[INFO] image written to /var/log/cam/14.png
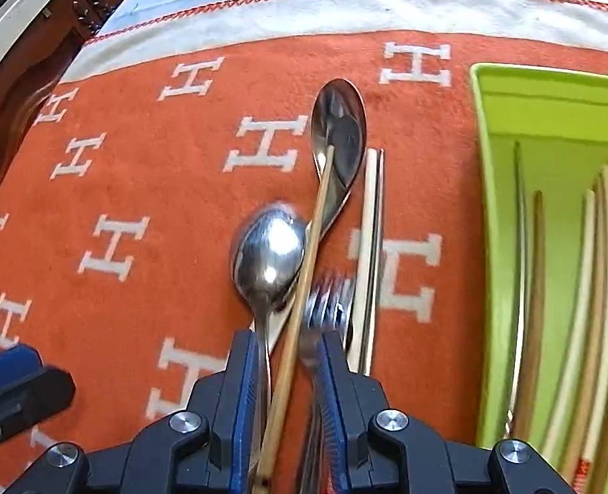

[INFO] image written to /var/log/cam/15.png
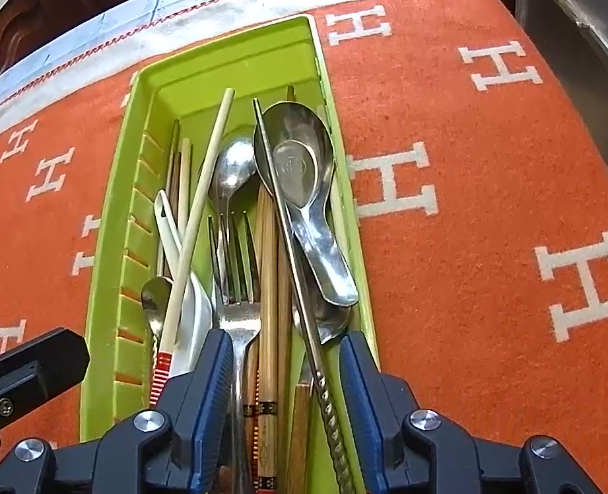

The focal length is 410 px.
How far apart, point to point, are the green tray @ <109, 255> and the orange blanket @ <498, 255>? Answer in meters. 0.18
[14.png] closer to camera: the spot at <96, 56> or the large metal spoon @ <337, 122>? large metal spoon @ <337, 122>
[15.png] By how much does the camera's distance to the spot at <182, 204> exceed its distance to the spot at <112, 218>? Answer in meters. 0.04
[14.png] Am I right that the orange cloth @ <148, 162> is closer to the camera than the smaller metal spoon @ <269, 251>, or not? No.
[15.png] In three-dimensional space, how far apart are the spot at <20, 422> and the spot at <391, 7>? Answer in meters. 0.40
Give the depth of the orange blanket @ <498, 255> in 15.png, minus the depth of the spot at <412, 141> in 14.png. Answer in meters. -0.05
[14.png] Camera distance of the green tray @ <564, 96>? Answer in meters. 0.17
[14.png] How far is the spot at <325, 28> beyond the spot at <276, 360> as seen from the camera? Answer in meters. 0.10
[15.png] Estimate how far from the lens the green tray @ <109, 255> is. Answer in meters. 0.17
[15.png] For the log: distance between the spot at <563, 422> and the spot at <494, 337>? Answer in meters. 0.05
